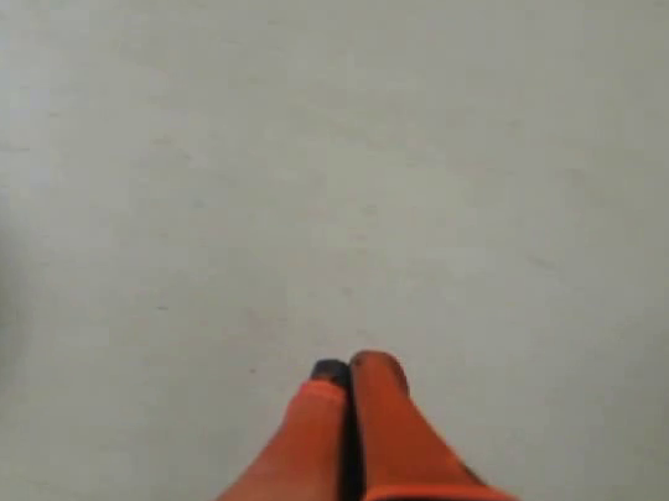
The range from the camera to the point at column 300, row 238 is 0.266 m.
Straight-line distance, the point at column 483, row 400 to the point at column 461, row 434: 0.018 m.
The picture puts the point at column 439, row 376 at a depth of 0.269 m.
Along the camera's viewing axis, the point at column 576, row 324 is 0.268 m out.
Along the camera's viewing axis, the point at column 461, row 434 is 0.270 m out.
